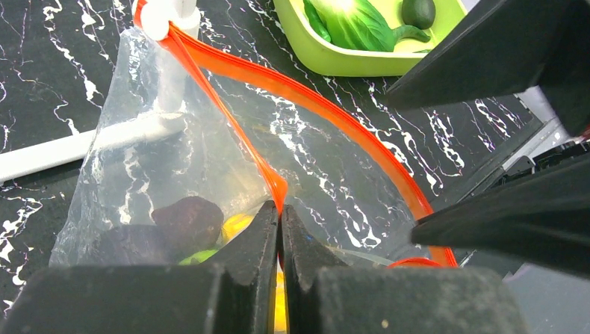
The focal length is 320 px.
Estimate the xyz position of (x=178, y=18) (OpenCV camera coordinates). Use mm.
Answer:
(-86, -111, 237)

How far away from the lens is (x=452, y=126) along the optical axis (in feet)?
1.895

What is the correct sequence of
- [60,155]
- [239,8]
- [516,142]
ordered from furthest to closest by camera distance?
[516,142] > [239,8] > [60,155]

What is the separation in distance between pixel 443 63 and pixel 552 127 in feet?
2.293

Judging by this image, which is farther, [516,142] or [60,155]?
[516,142]

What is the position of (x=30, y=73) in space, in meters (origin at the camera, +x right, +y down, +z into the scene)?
(-0.305, -0.108, 0.358)

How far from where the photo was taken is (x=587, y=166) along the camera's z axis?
0.313ft

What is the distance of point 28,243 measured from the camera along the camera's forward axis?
0.294 metres

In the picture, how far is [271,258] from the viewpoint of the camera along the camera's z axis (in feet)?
0.307

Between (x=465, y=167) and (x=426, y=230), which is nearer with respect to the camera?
(x=426, y=230)

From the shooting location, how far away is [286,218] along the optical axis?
12.1 centimetres

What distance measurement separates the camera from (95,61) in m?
0.392

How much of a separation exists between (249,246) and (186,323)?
6.2 cm

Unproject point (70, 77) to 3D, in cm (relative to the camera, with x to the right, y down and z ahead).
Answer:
(-26.8, -10.7, 37.3)

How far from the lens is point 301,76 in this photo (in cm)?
50.0

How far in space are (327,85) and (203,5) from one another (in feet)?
0.744

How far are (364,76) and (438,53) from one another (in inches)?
15.85

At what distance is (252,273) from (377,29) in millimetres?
533

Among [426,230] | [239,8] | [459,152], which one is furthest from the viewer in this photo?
[459,152]

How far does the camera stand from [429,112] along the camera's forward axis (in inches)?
22.49

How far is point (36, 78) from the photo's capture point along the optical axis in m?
0.359

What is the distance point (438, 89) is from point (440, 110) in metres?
0.450

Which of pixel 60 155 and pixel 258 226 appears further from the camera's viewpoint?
pixel 60 155
